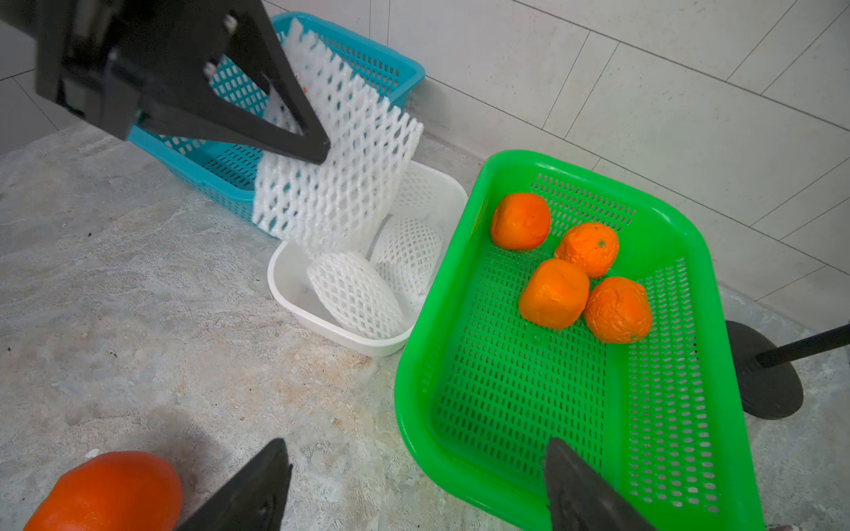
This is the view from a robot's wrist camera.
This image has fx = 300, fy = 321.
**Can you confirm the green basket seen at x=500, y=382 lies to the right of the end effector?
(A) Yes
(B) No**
(A)

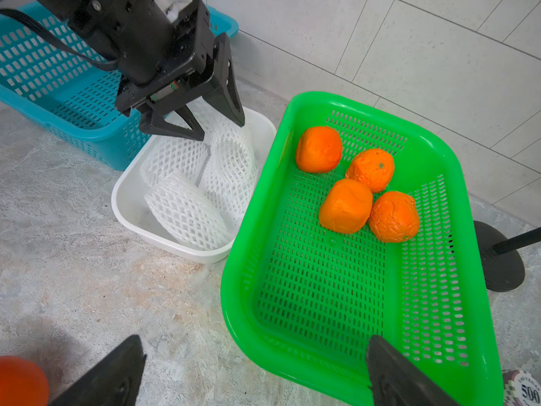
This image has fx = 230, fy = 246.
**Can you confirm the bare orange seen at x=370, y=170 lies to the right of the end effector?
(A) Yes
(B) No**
(A)

